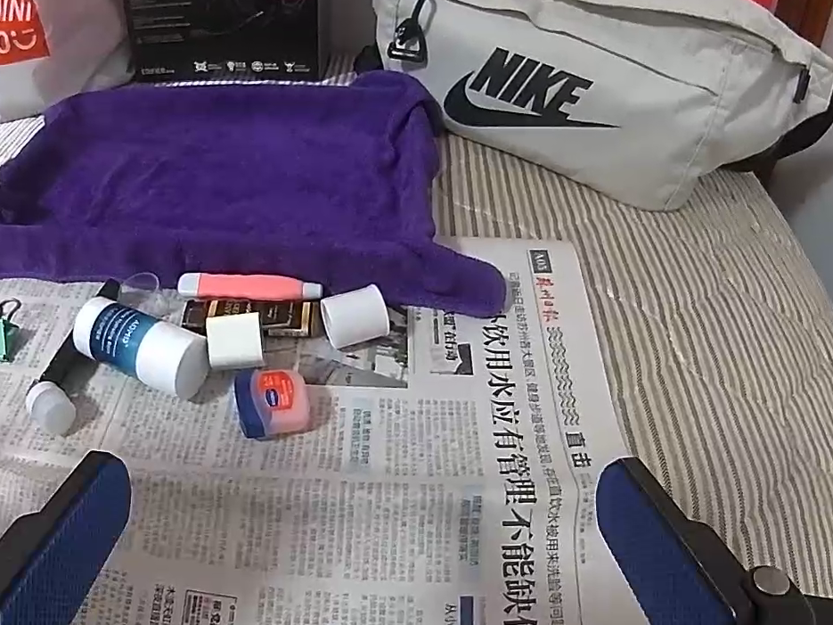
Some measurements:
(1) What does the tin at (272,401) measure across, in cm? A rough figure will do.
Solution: 4 centimetres, roughly.
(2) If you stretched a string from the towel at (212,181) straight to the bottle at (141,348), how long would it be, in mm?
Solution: Just about 185 millimetres.
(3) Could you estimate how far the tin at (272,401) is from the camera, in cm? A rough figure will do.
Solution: The depth is 26 centimetres.
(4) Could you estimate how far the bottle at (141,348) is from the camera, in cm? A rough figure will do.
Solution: Roughly 27 centimetres.
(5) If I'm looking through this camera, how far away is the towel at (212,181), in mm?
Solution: About 409 millimetres.
